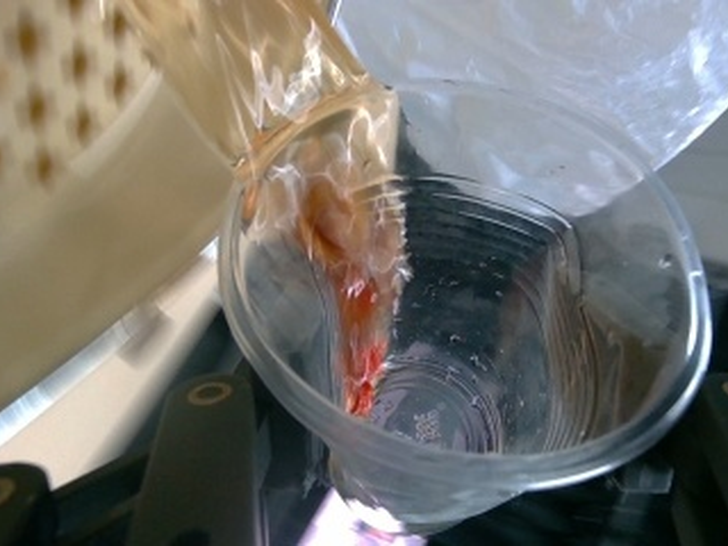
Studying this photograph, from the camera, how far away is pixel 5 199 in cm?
22.4

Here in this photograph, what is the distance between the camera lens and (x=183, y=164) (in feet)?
1.080

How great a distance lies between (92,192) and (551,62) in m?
0.232

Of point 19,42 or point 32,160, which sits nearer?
point 19,42

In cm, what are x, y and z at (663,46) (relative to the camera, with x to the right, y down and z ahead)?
(10.5, -8.0, 16.5)

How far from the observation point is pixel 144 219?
12.68 inches

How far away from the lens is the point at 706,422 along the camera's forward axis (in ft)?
0.212

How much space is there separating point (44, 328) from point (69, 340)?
0.095 feet

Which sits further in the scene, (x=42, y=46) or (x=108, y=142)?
(x=108, y=142)

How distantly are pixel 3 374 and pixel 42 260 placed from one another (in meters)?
0.071

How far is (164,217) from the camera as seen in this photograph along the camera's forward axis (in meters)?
0.341

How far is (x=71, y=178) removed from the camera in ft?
0.822

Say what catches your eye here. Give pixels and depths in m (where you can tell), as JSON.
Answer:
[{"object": "strainer", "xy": [23, 171], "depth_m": 0.225}, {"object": "cup", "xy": [513, 342]}]

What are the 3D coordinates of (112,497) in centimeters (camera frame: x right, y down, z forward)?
(-3.3, 3.0, 6.8)

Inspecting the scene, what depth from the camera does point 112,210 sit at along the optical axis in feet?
0.949

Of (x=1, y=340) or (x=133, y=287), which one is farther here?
(x=133, y=287)

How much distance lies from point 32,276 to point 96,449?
9.08 inches

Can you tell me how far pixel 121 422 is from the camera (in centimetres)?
44.7
